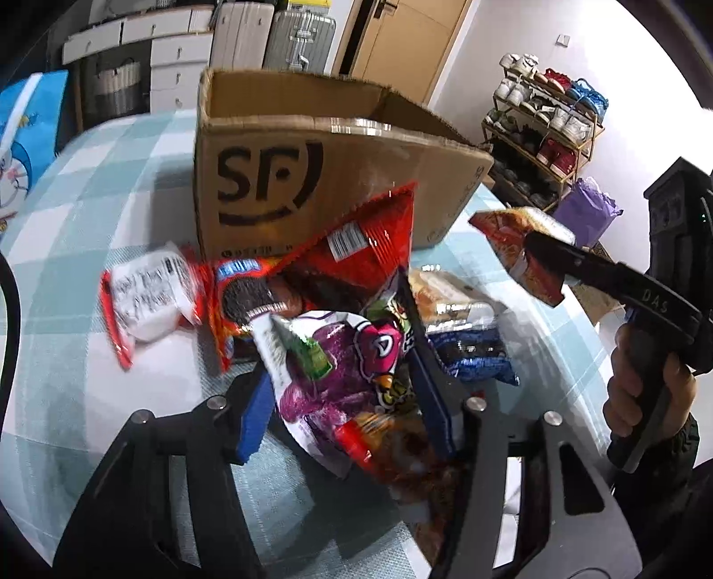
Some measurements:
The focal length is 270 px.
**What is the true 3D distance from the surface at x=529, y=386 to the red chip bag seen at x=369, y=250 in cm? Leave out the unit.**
23.9

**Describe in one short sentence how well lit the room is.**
The room is brightly lit, with the wall on the right looking especially bright.

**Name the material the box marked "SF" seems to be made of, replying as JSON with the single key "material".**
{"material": "cardboard"}

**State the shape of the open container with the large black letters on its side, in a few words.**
Rectangular box

